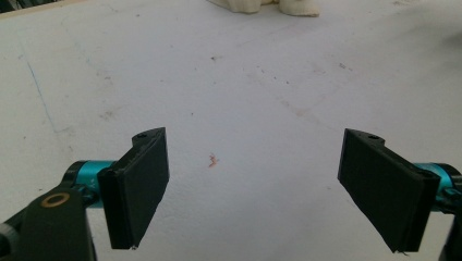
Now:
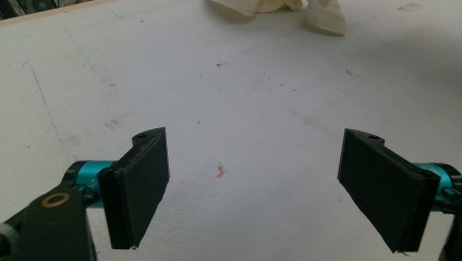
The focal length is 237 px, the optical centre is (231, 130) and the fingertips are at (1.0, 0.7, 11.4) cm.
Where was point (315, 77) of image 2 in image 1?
[309, 70]
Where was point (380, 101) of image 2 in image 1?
[373, 94]
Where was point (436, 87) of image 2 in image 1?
[429, 80]
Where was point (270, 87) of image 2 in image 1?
[264, 80]
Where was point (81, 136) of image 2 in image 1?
[76, 127]
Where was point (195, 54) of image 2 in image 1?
[190, 48]
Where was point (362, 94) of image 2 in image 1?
[355, 86]
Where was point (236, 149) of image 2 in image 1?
[229, 140]
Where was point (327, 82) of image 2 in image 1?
[320, 75]
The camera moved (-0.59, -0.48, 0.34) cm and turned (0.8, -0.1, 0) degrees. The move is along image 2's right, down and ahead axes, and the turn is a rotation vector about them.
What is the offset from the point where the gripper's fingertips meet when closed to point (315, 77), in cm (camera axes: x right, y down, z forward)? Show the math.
Match in image 1: (309, 70)
Lens distortion: small
With the camera's turn undone = (309, 70) rotated by (-0.8, 0.1, 0) degrees = (309, 73)
Disparity in x = 309 - 315 = -6 px, too small to triangulate
Estimated depth: about 25.9 cm
Right of the camera = (x - centre x) * depth / focal length = (315 - 231) * 25.9 / 237 = 9.2 cm
Down from the camera = (y - centre y) * depth / focal length = (77 - 130) * 25.9 / 237 = -5.8 cm
Offset = (right, down, depth) - fingertips = (9.2, -5.8, 25.9) - (1.0, 0.7, 11.4) = (8.2, -6.5, 14.5) cm
Is that point where the fingertips would close? no
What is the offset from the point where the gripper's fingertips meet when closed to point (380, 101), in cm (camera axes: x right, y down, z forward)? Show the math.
Match in image 1: (373, 94)
Lens distortion: small
With the camera's turn undone = (373, 94) rotated by (-0.8, 0.1, 0) degrees = (373, 97)
Disparity in x = 373 - 380 = -7 px, too small to triangulate
Estimated depth: about 23.5 cm
Right of the camera: about 15.0 cm
Down from the camera: about -2.9 cm
Offset = (right, down, depth) - fingertips = (15.0, -2.9, 23.5) - (1.0, 0.7, 11.4) = (14.0, -3.6, 12.1) cm
Is that point where the fingertips would close? no
